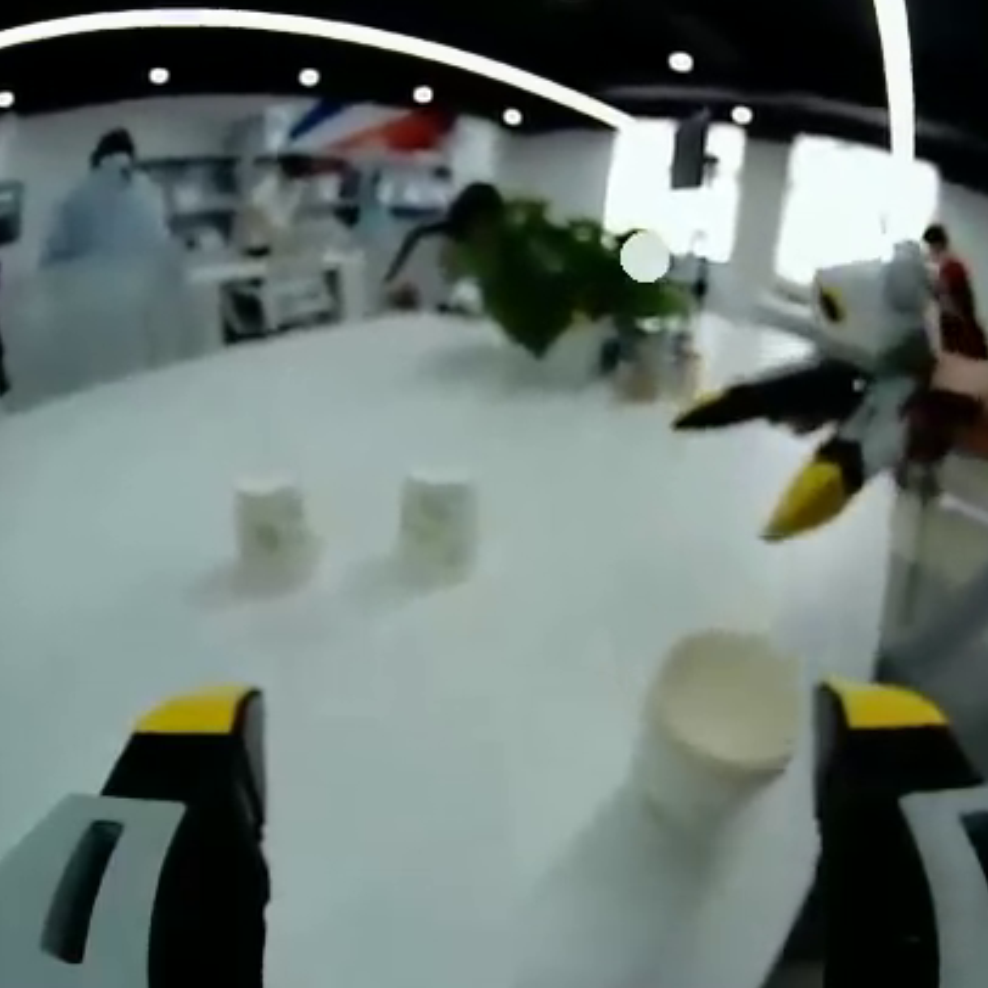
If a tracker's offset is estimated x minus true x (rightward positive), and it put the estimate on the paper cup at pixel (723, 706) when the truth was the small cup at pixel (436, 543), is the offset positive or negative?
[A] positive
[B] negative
A
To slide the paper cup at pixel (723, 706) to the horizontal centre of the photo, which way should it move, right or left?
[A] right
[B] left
B
